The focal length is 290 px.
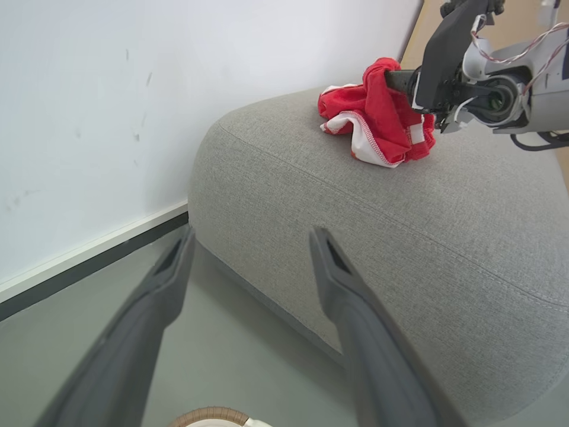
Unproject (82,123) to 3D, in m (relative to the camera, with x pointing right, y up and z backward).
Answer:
(-0.291, 0.132, -0.381)

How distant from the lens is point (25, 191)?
353mm

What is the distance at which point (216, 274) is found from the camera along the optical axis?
59.2 cm

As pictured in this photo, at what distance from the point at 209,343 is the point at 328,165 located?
1.173 ft

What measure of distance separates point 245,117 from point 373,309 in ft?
1.32

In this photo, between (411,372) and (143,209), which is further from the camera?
(143,209)

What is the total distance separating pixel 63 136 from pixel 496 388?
2.032 feet

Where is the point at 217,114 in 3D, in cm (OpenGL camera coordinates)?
(-14.2, 21.2, -60.5)

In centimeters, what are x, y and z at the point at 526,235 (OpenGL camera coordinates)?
(26.3, -2.4, -33.3)

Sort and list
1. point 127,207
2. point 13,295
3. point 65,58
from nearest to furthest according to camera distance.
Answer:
point 65,58
point 13,295
point 127,207

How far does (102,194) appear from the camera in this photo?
18.06 inches

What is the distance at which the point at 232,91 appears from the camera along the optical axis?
606mm

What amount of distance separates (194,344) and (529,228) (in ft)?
1.62

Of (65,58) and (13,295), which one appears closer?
(65,58)

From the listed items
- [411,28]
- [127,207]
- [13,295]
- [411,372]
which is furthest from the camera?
[411,28]

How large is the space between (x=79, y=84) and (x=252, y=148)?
25.1 cm

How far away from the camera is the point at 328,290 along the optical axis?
0.10 m

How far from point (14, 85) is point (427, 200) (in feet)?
1.65

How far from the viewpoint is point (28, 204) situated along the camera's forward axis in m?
0.36

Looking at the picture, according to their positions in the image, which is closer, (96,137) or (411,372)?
(411,372)

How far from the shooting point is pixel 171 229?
0.63m

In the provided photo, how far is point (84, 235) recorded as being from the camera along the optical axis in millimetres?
462

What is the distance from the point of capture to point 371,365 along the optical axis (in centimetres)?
7.1
